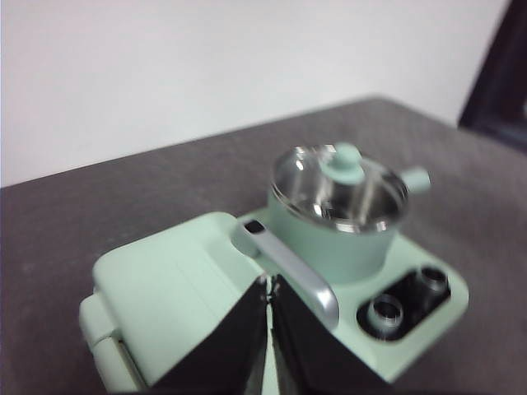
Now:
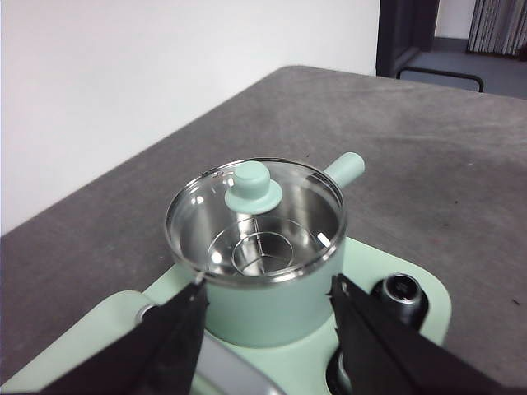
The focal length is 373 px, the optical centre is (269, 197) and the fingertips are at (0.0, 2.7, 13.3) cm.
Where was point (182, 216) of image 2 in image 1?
[286, 168]
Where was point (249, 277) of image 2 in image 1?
[321, 220]
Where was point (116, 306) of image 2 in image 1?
[218, 219]
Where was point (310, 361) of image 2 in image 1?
[347, 301]
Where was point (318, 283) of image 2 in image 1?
[368, 246]
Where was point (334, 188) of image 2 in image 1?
[403, 187]
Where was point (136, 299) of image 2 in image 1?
[233, 219]
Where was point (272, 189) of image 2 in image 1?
[358, 170]
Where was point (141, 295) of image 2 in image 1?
[236, 219]
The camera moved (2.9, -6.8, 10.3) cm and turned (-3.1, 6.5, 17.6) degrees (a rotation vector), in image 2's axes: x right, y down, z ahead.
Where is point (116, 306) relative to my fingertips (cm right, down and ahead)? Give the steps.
In image 1: (218, 219)
Lens distortion: small
Corrected for the turn = (218, 219) rotated by (3.1, -6.5, -17.6) degrees = (181, 221)
Parallax in y = 221 - 306 = -85 px
Pixels from centre = 221 - 197 = 24 px
Depth = (focal length * move down - pixels from centre * move ahead) / parallax = (373 * (-6.8) - 24 * 10.3) / (-85) = (-2536.4 - 247.2) / (-85) = -2783.6 / (-85) = 32.7 cm
Right of the camera = (x - centre x) * depth / focal length = (116 - 269) * 32.7 / 373 = -13.4 cm
Down from the camera = (y - centre y) * depth / focal length = (306 - 197) * 32.7 / 373 = 9.6 cm
Offset = (right, down, depth) - fingertips = (-13.4, 9.6, 32.7) - (0.0, 2.7, 13.3) = (-13.4, 6.9, 19.4) cm
Would closing now pinch that exact spot? no
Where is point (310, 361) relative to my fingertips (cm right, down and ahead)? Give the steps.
In image 1: (347, 301)
Lens distortion: small
Corrected for the turn = (347, 301) rotated by (3.1, -6.5, -17.6) degrees = (327, 257)
Parallax in y = 257 - 361 = -104 px
Pixels from centre = 257 - 197 = 60 px
Depth = (focal length * move down - pixels from centre * move ahead) / parallax = (373 * (-6.8) - 60 * 10.3) / (-104) = (-2536.4 - 618) / (-104) = -3154.4 / (-104) = 30.3 cm
Right of the camera = (x - centre x) * depth / focal length = (310 - 269) * 30.3 / 373 = 3.3 cm
Down from the camera = (y - centre y) * depth / focal length = (361 - 197) * 30.3 / 373 = 13.3 cm
Offset = (right, down, depth) - fingertips = (3.3, 13.3, 30.3) - (0.0, 2.7, 13.3) = (3.3, 10.6, 17.0) cm
Would closing now pinch that exact spot? no
